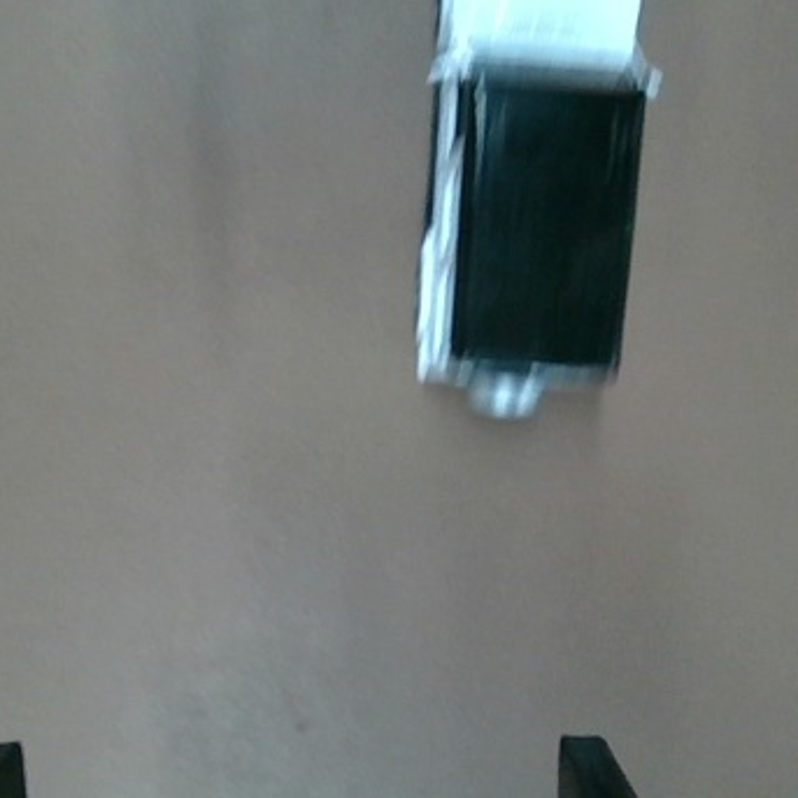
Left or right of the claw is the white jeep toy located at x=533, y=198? For alignment with the white jeep toy located at x=533, y=198, the direction of travel is right.
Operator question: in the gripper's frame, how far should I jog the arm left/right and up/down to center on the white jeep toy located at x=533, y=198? To line the gripper up with the white jeep toy located at x=533, y=198 in its own frame, it should move 53 millimeters right and 110 millimeters up.
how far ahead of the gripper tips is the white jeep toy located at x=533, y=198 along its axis Along where the gripper points, the separation between its tips and the white jeep toy located at x=533, y=198 is 61 millimeters.
